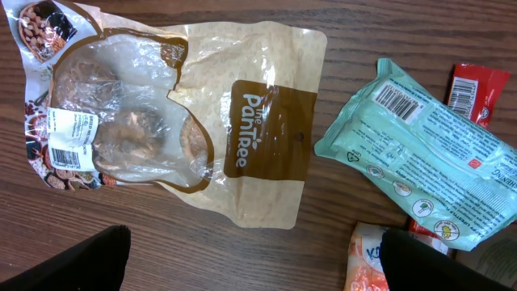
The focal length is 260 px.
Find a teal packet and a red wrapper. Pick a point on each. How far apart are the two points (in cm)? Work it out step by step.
Teal packet: pixel (440, 165), depth ≈ 16.5 cm
Red wrapper: pixel (480, 81), depth ≈ 17.7 cm
Offset across the image ≈ 6.7 cm
Depth offset = 17.7 − 16.5 = 1.2 cm
Total distance = √(offset across the image² + depth offset²) = √(6.7² + 1.2²) = 6.8 cm
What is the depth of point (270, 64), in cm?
18.3
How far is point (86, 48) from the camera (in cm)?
19.2
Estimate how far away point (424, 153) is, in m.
0.168
